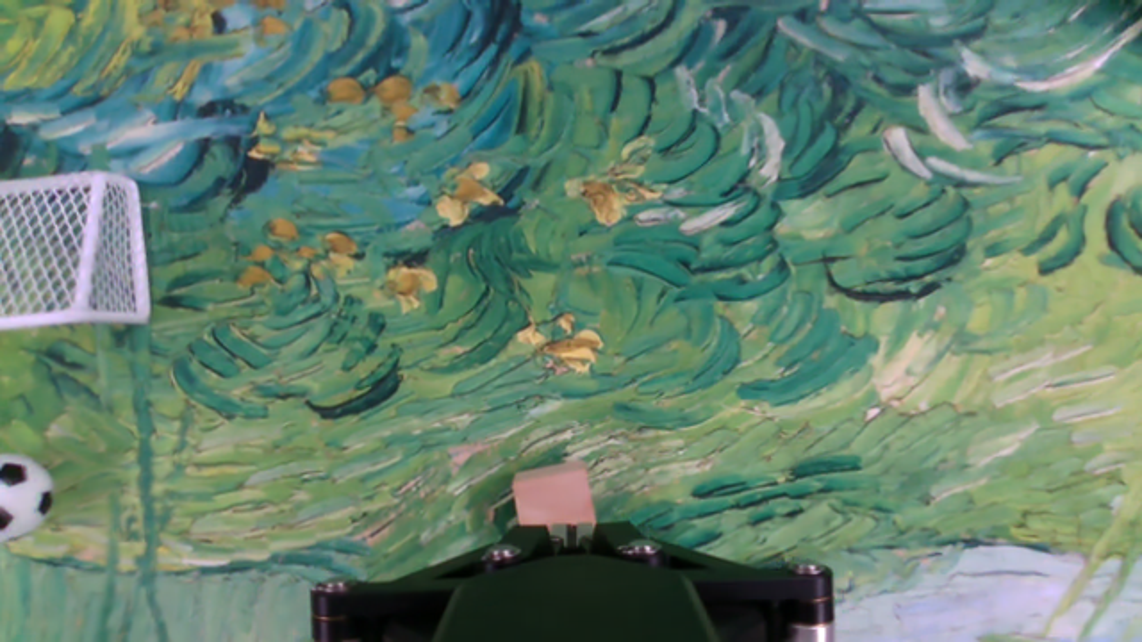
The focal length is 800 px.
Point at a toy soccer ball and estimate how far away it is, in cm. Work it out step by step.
Location: (25, 480)
Edge pixels: (26, 459), (26, 534)
Size in pixels = 534 - 459 = 75 px
True size: about 3.0 cm
Depth = focal length * true size / size in pixels = 800 * 3.0 / 75 = 32.0 cm
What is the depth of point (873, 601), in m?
0.358
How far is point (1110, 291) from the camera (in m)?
0.368
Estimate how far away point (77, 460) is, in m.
0.347
